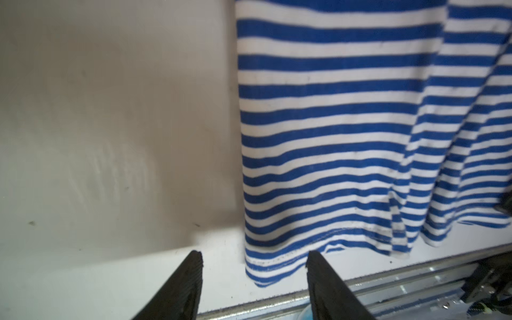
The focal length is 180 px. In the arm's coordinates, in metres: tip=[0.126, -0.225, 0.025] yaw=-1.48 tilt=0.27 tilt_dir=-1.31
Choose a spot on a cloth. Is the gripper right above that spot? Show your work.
Cloth: pixel (376, 84)
Going straight down, the gripper lands at: (246, 238)
Gap right in the image ≈ 0.059 m
Gap up in the image ≈ 0.081 m
Image right, in the arm's axes = (cos(yaw), sin(yaw)) = (cos(-1.48), sin(-1.48)) = (0.091, -0.996)
Image up, in the arm's axes = (-sin(yaw), cos(yaw)) = (0.996, 0.091)
Move = gap right × image right + gap up × image up = 0.059 × (0.091, -0.996) + 0.081 × (0.996, 0.091) = (0.086, -0.051) m
Target = tip + move = (0.126, -0.225) + (0.086, -0.051) = (0.212, -0.276) m
Length of the move = √(0.086² + (-0.051)²) = 0.100 m
Lined up (within 0.02 m)? 0.100 ≥ 0.02, so no
